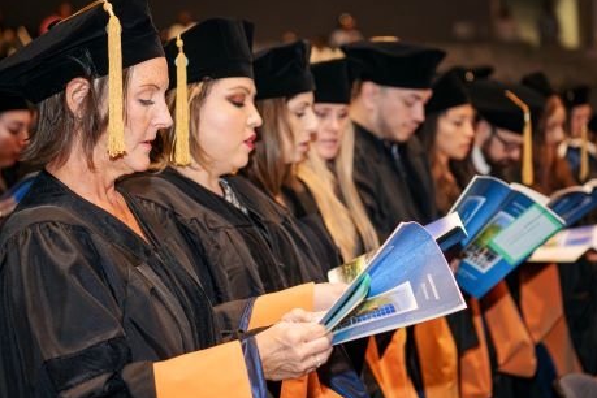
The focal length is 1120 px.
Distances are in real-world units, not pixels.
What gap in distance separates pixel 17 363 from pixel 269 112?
6.36 feet

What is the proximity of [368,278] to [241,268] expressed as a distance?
1.00m

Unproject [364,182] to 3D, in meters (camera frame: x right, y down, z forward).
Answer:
(0.30, -0.07, 5.05)

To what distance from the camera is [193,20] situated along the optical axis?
19.1 m

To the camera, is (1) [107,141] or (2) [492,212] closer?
(1) [107,141]

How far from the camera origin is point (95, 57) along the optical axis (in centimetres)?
268

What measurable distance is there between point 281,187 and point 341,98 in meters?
0.60

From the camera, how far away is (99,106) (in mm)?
2693

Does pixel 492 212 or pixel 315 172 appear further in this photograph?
pixel 315 172

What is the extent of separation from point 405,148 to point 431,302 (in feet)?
9.97

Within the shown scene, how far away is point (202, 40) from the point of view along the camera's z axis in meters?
3.59

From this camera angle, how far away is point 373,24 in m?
20.5

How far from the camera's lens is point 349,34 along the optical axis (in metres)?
18.5

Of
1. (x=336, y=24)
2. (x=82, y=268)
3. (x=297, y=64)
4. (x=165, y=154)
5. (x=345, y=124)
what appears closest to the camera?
(x=82, y=268)

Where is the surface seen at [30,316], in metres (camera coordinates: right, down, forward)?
(-0.58, 0.26, 2.43)

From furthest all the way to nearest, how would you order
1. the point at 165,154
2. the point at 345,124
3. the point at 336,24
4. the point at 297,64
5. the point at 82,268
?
the point at 336,24 → the point at 345,124 → the point at 297,64 → the point at 165,154 → the point at 82,268

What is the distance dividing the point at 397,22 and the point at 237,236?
57.8 ft

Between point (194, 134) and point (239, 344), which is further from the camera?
point (194, 134)

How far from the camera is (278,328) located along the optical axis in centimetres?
255

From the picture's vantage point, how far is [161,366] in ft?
7.98

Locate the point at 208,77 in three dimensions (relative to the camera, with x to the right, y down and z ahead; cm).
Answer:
(-29, -39, 356)

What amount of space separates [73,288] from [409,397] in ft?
7.40

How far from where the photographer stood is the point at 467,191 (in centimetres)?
381
